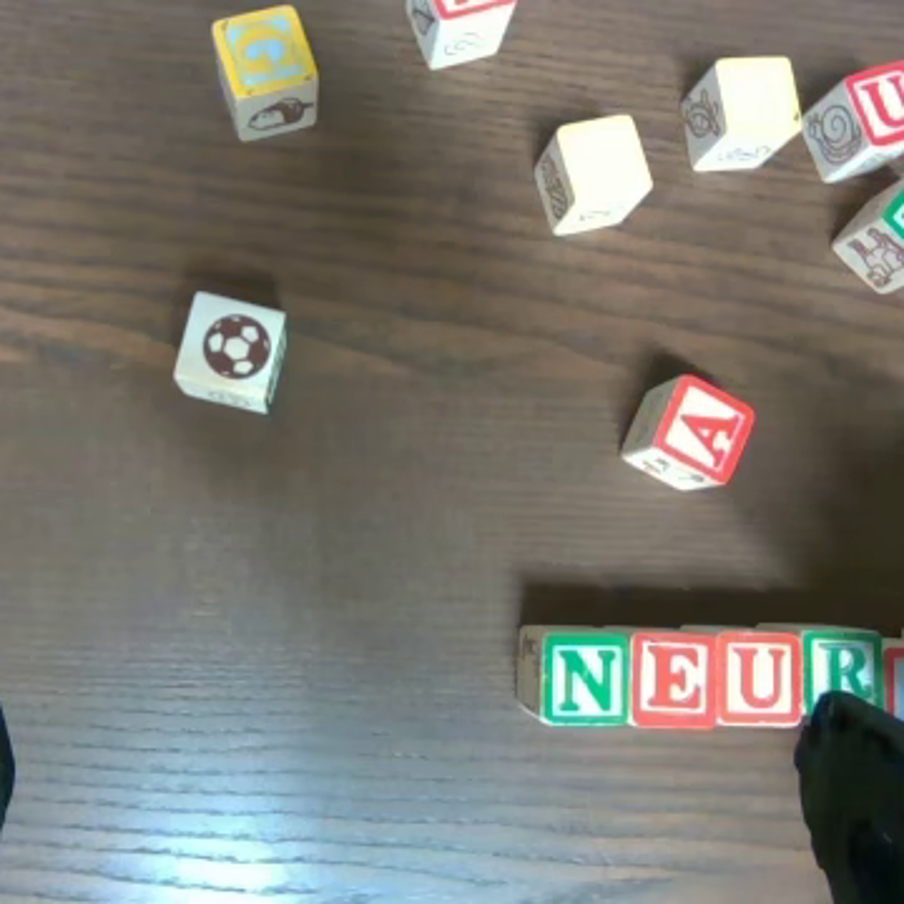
* **approach-axis distance from the gripper tips to the red-faced cube located at [696, 423] (cm):** 18.4
* **sideways and up-down TCP shift to the block located at [739, 104] (cm; use signs: + is right and down):** +12.6, -5.6
* **sideways alignment to the red-faced cube located at [696, 423] (cm; positive means right):** +10.2
* **fingertips to the block located at [739, 104] along approach axis (cm):** 25.4
